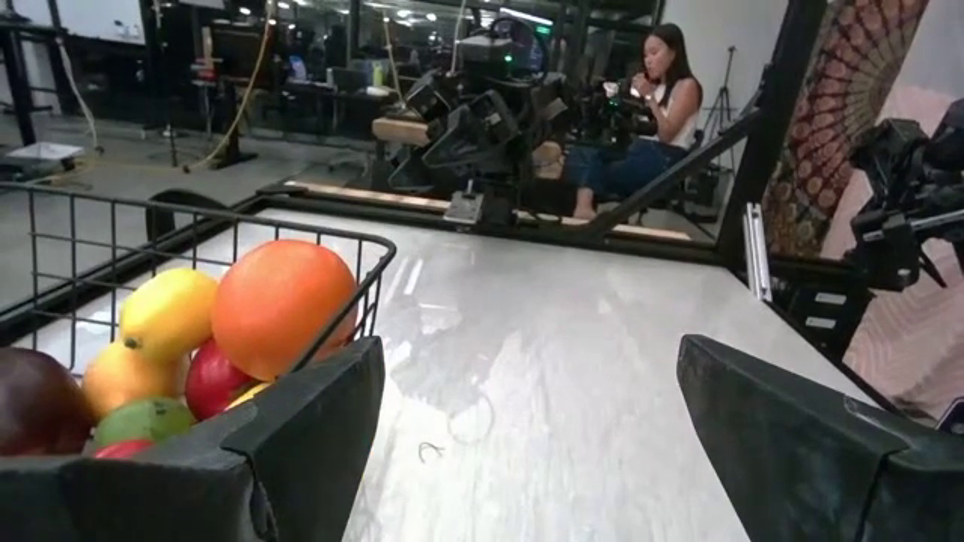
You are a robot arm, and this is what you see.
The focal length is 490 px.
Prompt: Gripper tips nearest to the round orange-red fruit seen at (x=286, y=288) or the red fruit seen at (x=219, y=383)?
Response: Between the red fruit seen at (x=219, y=383) and the round orange-red fruit seen at (x=286, y=288), the end-of-arm tool is nearest to the round orange-red fruit.

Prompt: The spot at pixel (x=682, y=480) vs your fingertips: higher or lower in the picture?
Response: The spot at pixel (x=682, y=480) is lower in the picture.

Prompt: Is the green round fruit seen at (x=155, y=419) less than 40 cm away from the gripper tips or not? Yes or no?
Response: Yes.

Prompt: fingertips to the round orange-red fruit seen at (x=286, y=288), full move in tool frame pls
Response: The hand-frame displacement from the fingertips to the round orange-red fruit seen at (x=286, y=288) is 10.8 cm to the left, 3.1 cm down and 12.4 cm forward.

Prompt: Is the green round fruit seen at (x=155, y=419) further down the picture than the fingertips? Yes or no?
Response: Yes.

